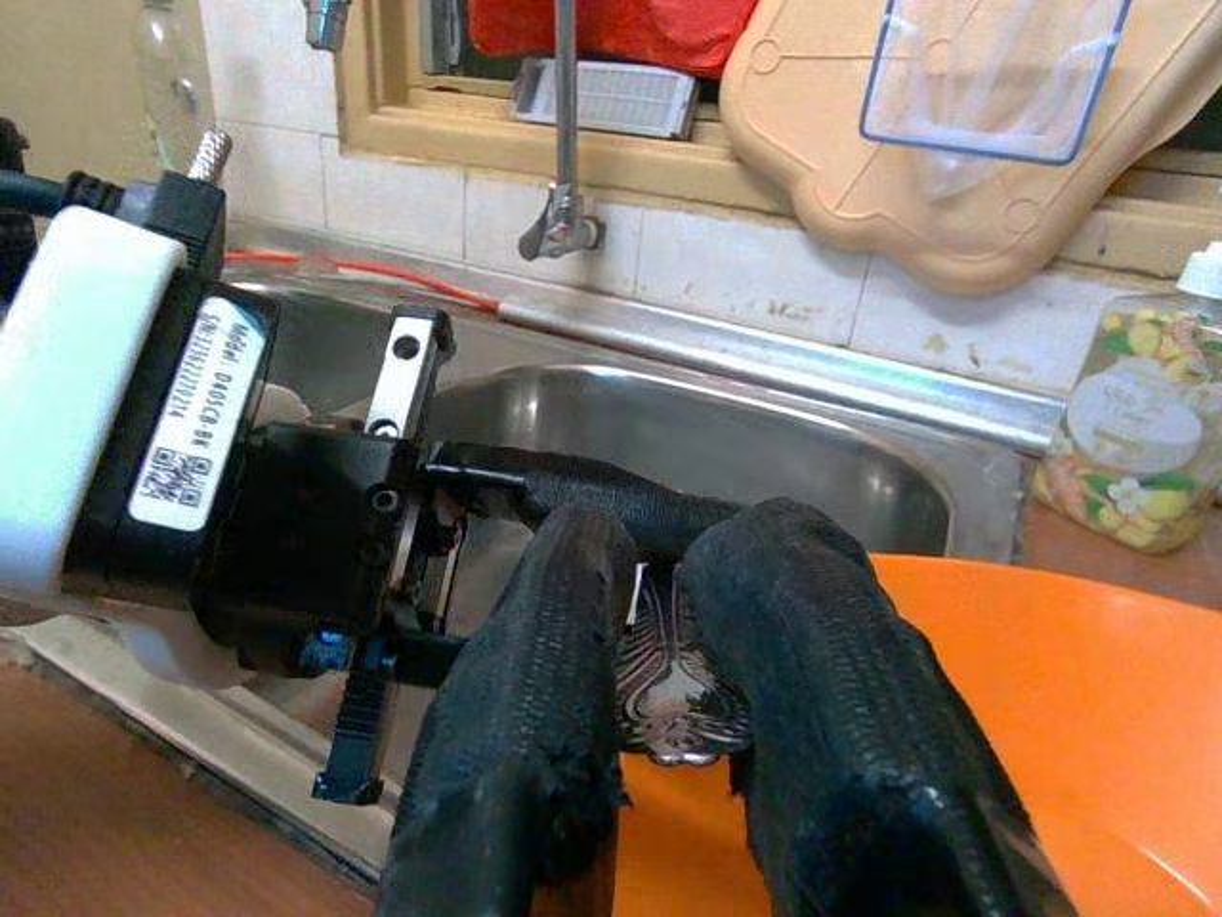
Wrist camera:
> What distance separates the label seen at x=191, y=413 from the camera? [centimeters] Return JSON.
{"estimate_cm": 10.3}
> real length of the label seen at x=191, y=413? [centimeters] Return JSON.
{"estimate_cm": 3.1}
